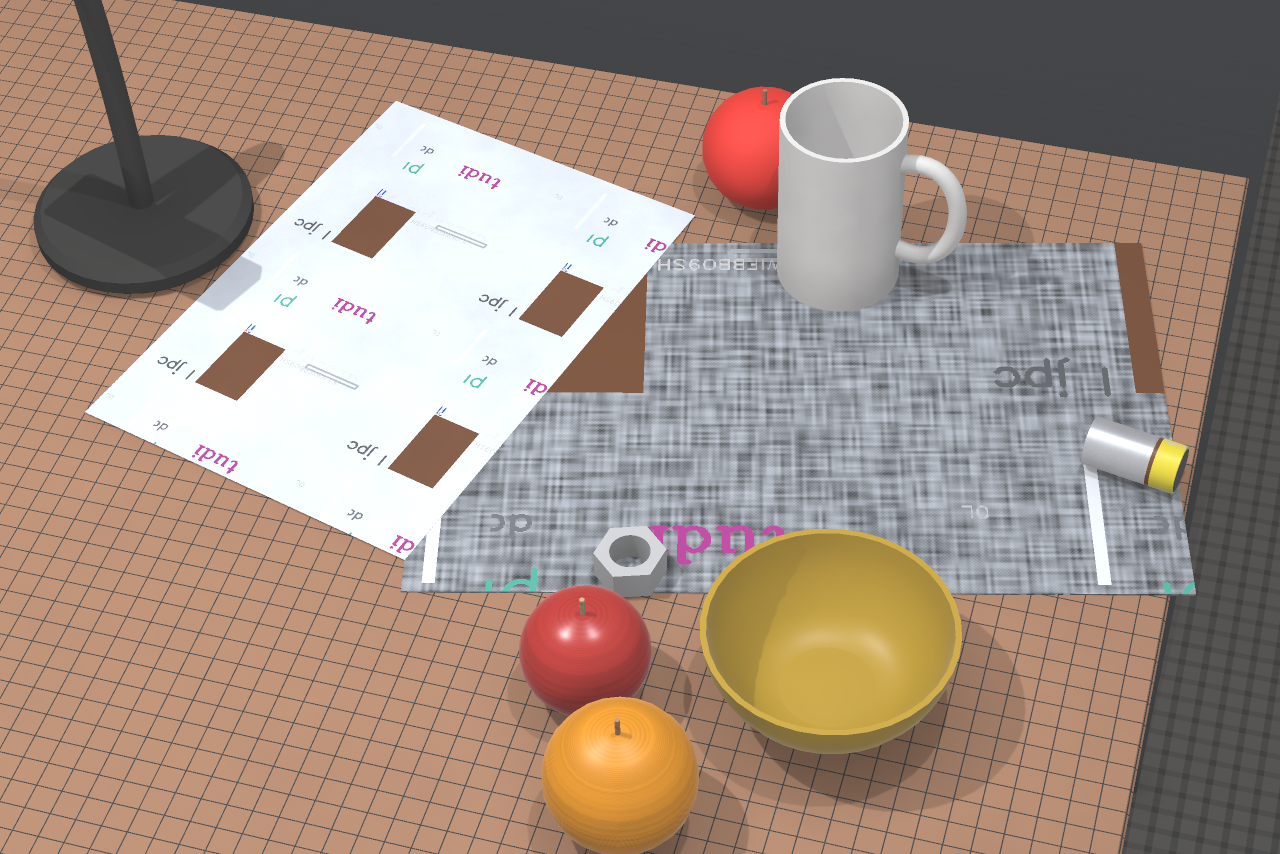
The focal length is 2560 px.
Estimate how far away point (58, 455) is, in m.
1.366
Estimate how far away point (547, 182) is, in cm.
150.1
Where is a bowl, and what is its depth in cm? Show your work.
Pixel: (830, 639)
Edge pixels: (701, 641), (961, 641)
Size in the image = 961 - 701 = 260 px
Physical size ≈ 12.3 cm
Distance from the camera = focal length × physical size / size in the image = 2560 × 12.3 / 260 = 121.1 cm
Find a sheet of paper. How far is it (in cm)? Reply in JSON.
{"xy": [393, 325], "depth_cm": 142.4}
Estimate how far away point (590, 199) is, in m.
1.490
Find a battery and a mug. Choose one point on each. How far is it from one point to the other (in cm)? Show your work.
Battery: pixel (1134, 455), depth ≈ 131.4 cm
Mug: pixel (850, 198), depth ≈ 136.0 cm
Offset in the image plane ≈ 19.7 cm
Depth offset = 136.0 - 131.4 = 4.6 cm
Total distance = √(offset in the image plane² + depth offset²) = √(19.7² + 4.6²) = 20.2 cm
